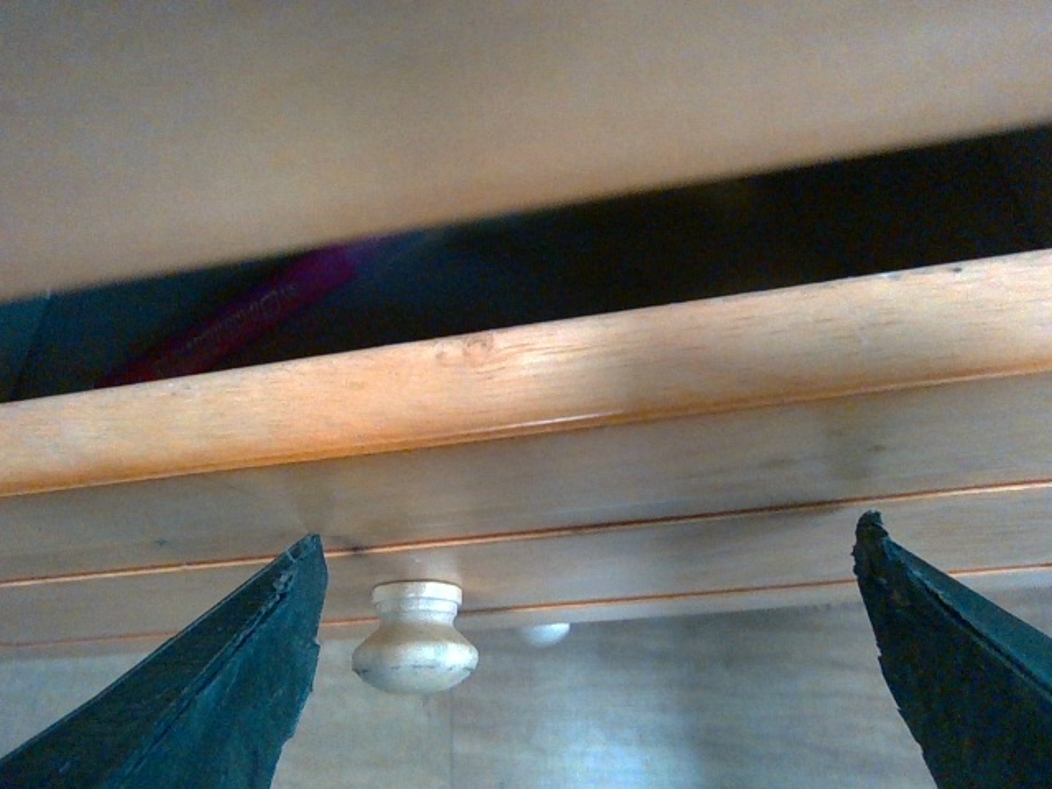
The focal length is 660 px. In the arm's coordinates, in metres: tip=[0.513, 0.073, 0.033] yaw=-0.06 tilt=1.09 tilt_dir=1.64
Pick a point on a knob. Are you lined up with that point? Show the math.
Knob: at (415, 632)
Where the gripper would land if lowered vertically: (578, 549)
Gap right in the image ≈ -0.030 m
Gap up in the image ≈ -0.009 m
Image right, in the arm's axes = (cos(yaw), sin(yaw)) = (cos(-0.06), sin(-0.06)) = (0.998, -0.060)
Image up, in the arm's axes = (-sin(yaw), cos(yaw)) = (0.060, 0.998)
Move = gap right · image right + gap up · image up = -0.030 · (0.998, -0.060) + (-0.009) · (0.060, 0.998) = (-0.030, -0.007) m
Target = tip + move = (0.513, 0.073) + (-0.030, -0.007) = (0.483, 0.066) m
Length of the move = √((-0.030)² + (-0.007)²) = 0.031 m
Lined up (within 0.02 m)? 0.031 ≥ 0.02, so no
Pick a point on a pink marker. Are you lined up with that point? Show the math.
Pink marker: at (249, 321)
Where the gripper would land if lowered vertically: (578, 549)
Gap right in the image ≈ -0.119 m
Gap up in the image ≈ 0.105 m
Image right, in the arm's axes = (cos(yaw), sin(yaw)) = (cos(-0.06), sin(-0.06)) = (0.998, -0.060)
Image up, in the arm's axes = (-sin(yaw), cos(yaw)) = (0.060, 0.998)
Move = gap right · image right + gap up · image up = -0.119 · (0.998, -0.060) + 0.105 · (0.060, 0.998) = (-0.112, 0.112) m
Target = tip + move = (0.513, 0.073) + (-0.112, 0.112) = (0.401, 0.185) m
Length of the move = √((-0.112)² + 0.112²) = 0.158 m
Lined up (within 0.02 m)? 0.158 ≥ 0.02, so no
